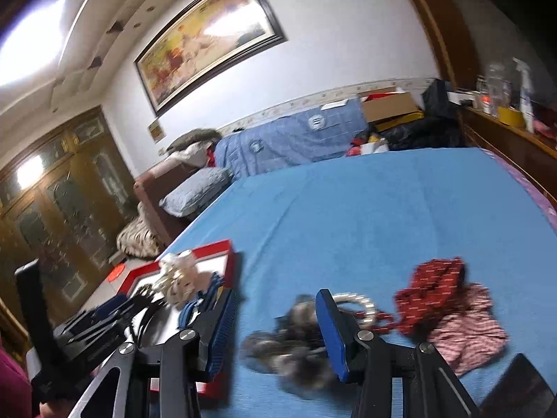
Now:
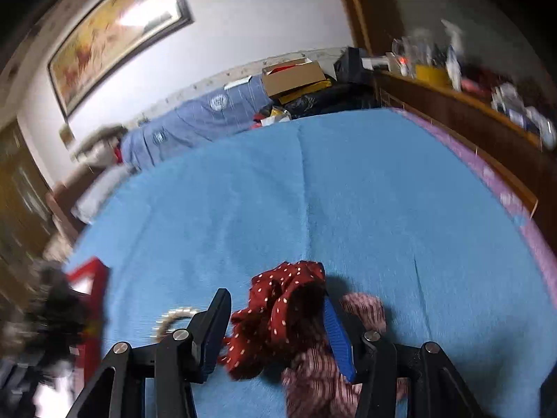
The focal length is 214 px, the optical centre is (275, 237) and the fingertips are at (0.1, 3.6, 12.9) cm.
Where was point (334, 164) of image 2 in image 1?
[446, 195]
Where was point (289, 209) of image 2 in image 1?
[420, 226]
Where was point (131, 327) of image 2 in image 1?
[275, 306]
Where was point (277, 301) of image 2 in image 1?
[443, 280]
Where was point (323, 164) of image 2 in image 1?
[438, 194]
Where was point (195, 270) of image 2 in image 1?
[347, 263]
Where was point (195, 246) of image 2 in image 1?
[342, 245]
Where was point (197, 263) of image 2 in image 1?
[348, 258]
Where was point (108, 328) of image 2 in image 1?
[245, 304]
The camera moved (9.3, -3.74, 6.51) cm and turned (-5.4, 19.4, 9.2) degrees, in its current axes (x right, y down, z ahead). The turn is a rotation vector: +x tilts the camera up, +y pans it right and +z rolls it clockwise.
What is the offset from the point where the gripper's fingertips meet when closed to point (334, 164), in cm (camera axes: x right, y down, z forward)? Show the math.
Same point in image 1: (446, 195)
Lens distortion: too large to triangulate
Depth ≈ 30.1 cm
Right of the camera ≈ 9.0 cm
Down from the camera ≈ -11.1 cm
From the fingertips = (right, down, depth) − fingertips = (9.0, -11.1, 30.1) − (0.1, 3.6, 12.9) = (8.9, -14.7, 17.2) cm
If I closed now, would that point be between the fingertips? no
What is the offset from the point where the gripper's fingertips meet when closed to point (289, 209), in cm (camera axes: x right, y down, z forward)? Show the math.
Same point in image 1: (420, 226)
Lens distortion: too large to triangulate
Depth ≈ 25.5 cm
Right of the camera = (x − centre x) × depth ÷ focal length = (289 − 275) × 25.5 ÷ 214 = 1.7 cm
Down from the camera = (y − centre y) × depth ÷ focal length = (209 − 237) × 25.5 ÷ 214 = -3.3 cm
From the fingertips = (right, down, depth) − fingertips = (1.7, -3.3, 25.5) − (0.1, 3.6, 12.9) = (1.6, -6.9, 12.6) cm
If I closed now, would that point be between the fingertips? no
